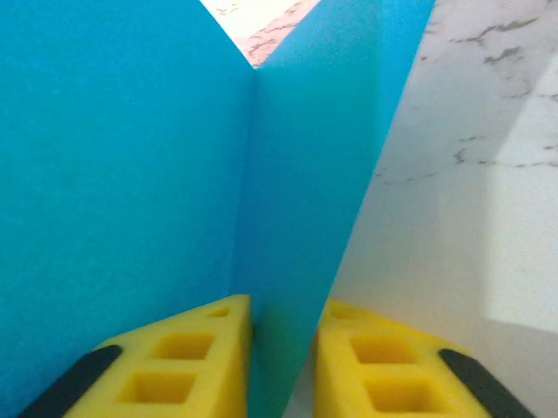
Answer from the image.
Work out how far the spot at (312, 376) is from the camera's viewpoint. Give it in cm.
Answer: approximately 10 centimetres
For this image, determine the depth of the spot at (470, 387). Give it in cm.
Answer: approximately 5 centimetres
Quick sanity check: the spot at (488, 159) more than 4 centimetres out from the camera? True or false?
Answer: true
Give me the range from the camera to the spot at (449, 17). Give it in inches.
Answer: approximately 3 inches
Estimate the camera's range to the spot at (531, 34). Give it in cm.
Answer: approximately 8 centimetres
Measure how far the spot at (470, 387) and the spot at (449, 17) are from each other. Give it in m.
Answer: approximately 0.08 metres
